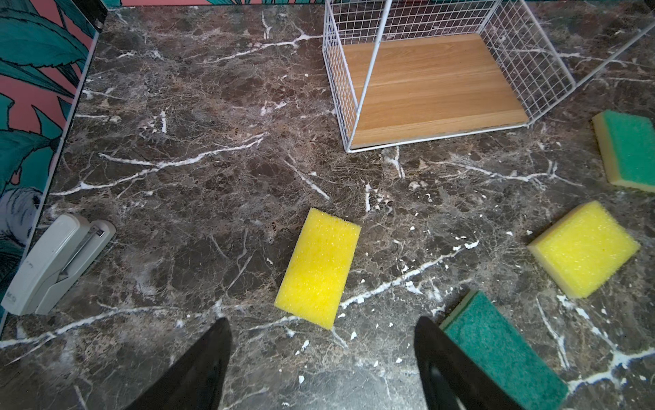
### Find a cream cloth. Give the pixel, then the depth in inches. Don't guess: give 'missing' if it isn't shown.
missing

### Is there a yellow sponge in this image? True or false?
True

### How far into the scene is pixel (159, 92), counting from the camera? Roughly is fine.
It's 14 inches away.

